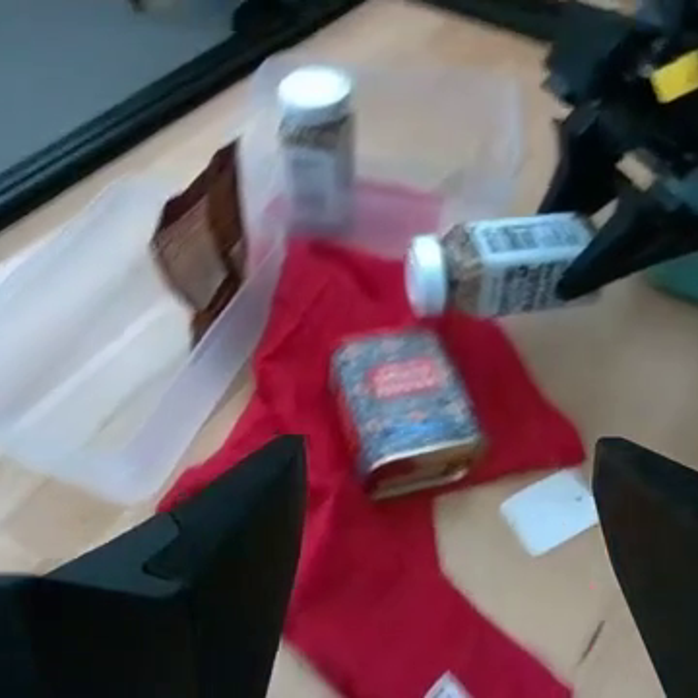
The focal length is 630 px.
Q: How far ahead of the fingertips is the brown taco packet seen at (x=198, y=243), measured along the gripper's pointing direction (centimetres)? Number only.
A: 25.4
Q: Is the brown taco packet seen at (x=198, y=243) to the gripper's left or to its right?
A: left
